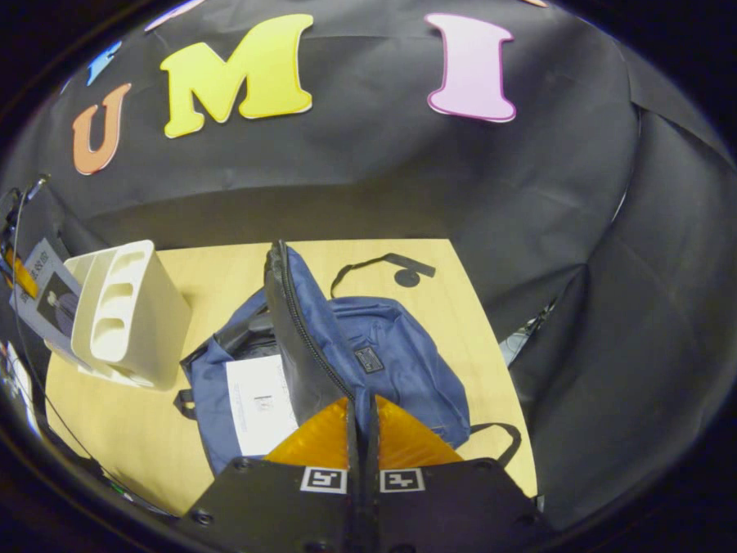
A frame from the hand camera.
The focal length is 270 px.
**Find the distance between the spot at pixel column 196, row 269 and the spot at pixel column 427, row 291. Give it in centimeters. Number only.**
55.6

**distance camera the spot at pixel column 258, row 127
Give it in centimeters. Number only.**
42.8

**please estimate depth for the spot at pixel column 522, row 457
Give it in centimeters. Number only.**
27.2

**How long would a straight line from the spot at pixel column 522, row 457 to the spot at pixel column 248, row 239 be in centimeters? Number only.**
78.8

